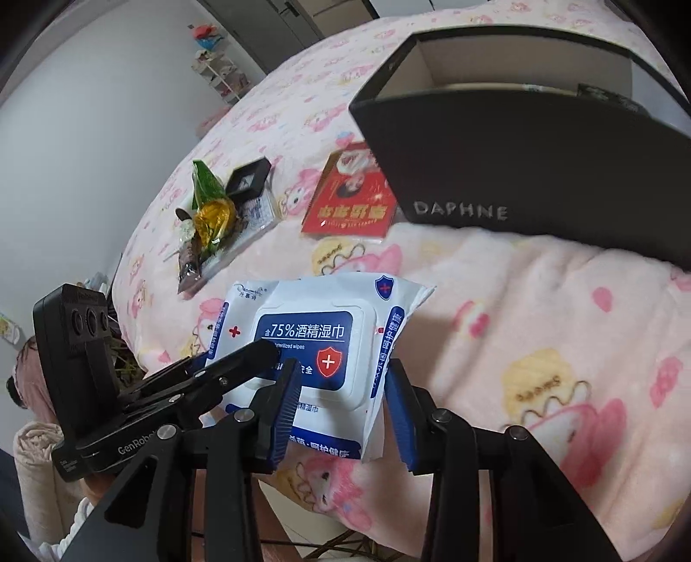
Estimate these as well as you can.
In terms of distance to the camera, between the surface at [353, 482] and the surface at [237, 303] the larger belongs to the surface at [237, 303].
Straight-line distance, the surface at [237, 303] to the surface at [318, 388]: 4 in.
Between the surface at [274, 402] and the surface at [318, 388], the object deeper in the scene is the surface at [318, 388].
